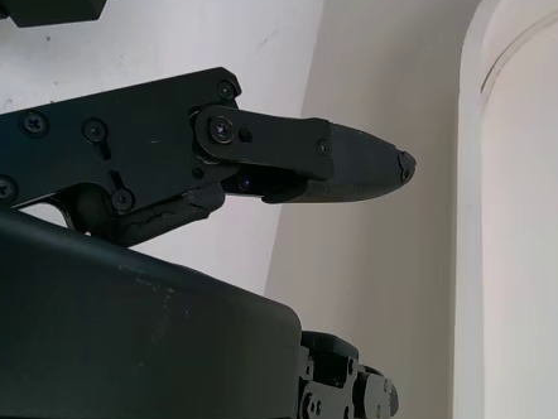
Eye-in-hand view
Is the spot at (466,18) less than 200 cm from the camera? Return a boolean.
true
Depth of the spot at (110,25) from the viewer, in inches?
It's about 13 in away.
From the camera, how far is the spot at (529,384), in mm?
It's 769 mm away.
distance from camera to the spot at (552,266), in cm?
About 83 cm.
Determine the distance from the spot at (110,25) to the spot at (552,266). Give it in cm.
The distance is about 78 cm.
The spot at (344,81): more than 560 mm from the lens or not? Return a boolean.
true
